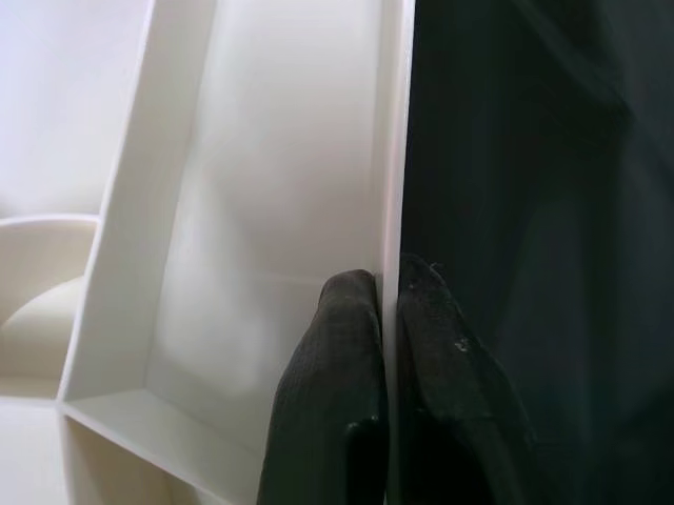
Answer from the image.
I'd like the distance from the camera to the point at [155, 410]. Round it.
11 cm

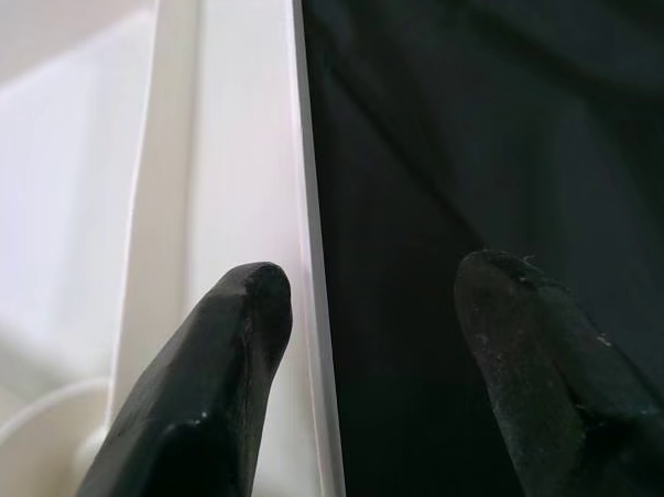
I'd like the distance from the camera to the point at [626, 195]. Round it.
14 cm

